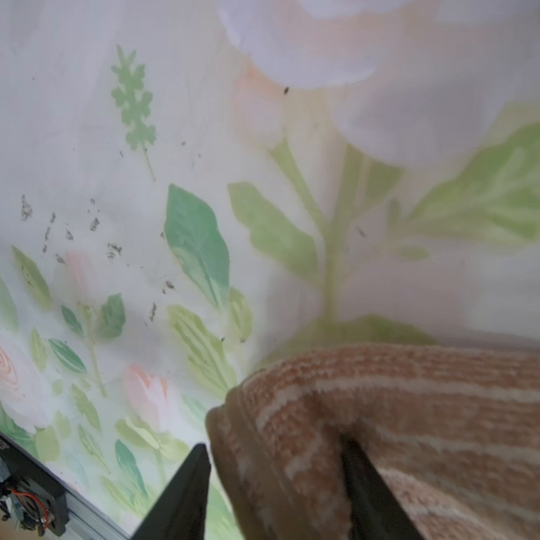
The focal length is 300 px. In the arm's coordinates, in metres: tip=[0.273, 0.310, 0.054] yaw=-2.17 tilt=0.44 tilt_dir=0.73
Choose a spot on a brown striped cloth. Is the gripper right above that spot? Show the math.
Brown striped cloth: at (512, 445)
Spot straight below the gripper: (278, 450)
Offset right in the picture ~ 0.061 m
Offset up in the picture ~ 0.013 m
Picture right, in the arm's axes = (cos(yaw), sin(yaw)) = (cos(-2.17), sin(-2.17)) = (-0.564, -0.826)
Picture up, in the arm's axes = (-sin(yaw), cos(yaw)) = (0.826, -0.564)
Move = offset right * picture right + offset up * picture up = 0.061 * (-0.564, -0.826) + 0.013 * (0.826, -0.564) = (-0.024, -0.058) m
Target = tip + move = (0.273, 0.310) + (-0.024, -0.058) = (0.249, 0.252) m
Distance to move = sqrt((-0.024)**2 + (-0.058)**2) = 0.063 m
Lined up (within 0.02 m)? 0.063 >= 0.02, so no
